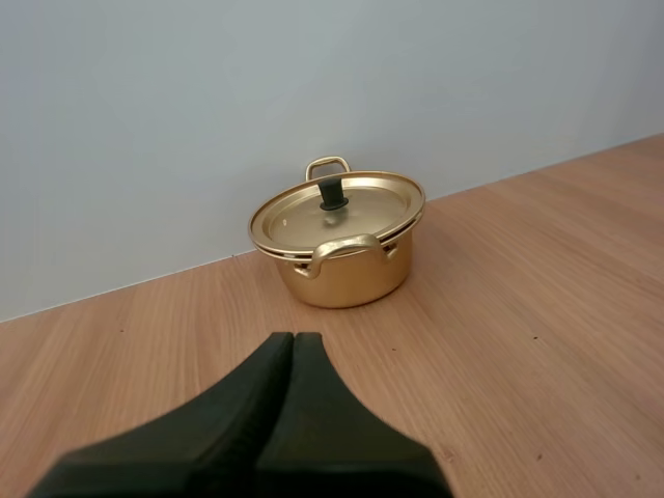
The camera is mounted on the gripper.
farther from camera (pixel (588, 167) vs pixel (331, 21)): pixel (588, 167)
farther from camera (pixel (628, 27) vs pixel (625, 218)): pixel (628, 27)
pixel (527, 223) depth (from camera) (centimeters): 44.1
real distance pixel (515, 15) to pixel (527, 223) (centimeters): 23.9
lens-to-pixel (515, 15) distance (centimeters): 45.5
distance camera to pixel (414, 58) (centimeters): 44.9
